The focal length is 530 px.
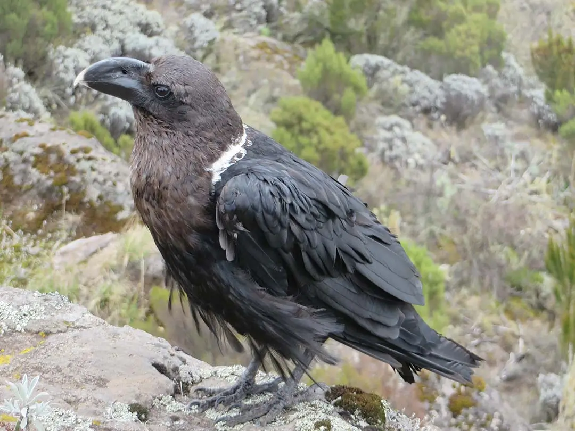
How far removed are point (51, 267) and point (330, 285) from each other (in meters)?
2.71

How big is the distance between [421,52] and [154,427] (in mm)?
9737

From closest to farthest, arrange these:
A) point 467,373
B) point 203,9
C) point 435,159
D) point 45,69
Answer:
point 467,373, point 45,69, point 435,159, point 203,9

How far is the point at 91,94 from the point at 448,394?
18.1ft

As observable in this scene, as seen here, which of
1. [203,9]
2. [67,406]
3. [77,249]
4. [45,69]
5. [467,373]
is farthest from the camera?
[203,9]

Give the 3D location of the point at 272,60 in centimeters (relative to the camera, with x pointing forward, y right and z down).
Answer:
(970, -28, -283)

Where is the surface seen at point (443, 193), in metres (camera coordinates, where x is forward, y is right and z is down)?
(7.75, 2.27, -0.32)

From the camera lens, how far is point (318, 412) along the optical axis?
249 centimetres

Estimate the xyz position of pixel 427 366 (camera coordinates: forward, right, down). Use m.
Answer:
(2.47, 0.65, 0.70)

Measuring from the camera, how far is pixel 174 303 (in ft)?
13.4

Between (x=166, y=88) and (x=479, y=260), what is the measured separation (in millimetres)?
5419

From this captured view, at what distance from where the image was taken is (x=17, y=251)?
4254 mm

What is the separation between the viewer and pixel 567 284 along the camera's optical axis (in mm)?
5234

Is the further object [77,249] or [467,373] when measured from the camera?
[77,249]

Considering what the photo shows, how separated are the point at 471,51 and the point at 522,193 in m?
3.81

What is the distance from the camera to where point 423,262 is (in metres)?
5.19

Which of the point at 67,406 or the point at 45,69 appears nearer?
the point at 67,406

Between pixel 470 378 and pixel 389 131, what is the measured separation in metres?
6.59

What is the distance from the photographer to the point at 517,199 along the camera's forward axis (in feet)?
25.2

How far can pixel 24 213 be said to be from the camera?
443cm

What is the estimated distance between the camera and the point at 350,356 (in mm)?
4105

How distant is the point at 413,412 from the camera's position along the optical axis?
357cm

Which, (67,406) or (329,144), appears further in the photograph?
(329,144)
